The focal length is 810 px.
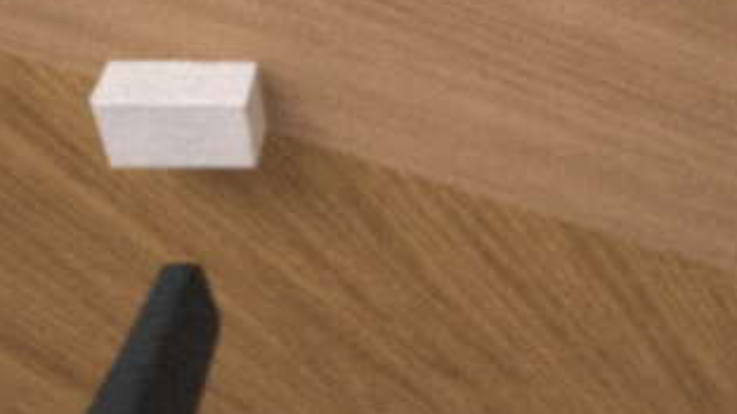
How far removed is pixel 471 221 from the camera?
0.298 metres

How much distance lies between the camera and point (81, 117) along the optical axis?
0.271 meters

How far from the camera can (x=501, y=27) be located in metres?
0.238

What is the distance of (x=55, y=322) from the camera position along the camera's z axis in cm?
34.6

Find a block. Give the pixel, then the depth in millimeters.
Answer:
(180, 112), 241 millimeters

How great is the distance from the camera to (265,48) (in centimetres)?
24.8

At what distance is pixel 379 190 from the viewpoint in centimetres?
28.9
